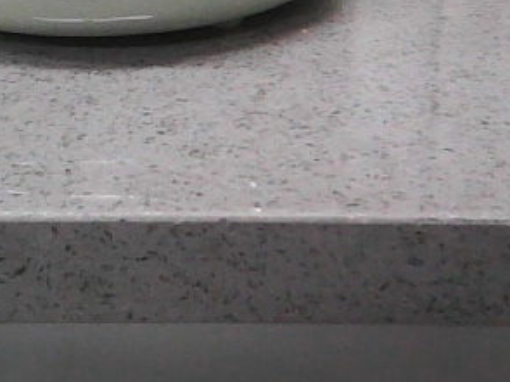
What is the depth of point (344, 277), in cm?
25.9
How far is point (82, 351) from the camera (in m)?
0.29
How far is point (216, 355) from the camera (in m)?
0.29
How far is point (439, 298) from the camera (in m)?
0.26
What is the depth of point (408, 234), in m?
0.25
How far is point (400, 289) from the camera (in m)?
0.26
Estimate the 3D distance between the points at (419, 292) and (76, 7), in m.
0.17
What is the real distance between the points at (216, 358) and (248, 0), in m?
0.15
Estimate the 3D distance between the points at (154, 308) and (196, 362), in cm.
4.4
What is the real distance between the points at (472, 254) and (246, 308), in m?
0.07
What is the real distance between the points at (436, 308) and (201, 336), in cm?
8.3
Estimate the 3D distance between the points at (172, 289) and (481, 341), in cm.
11.1
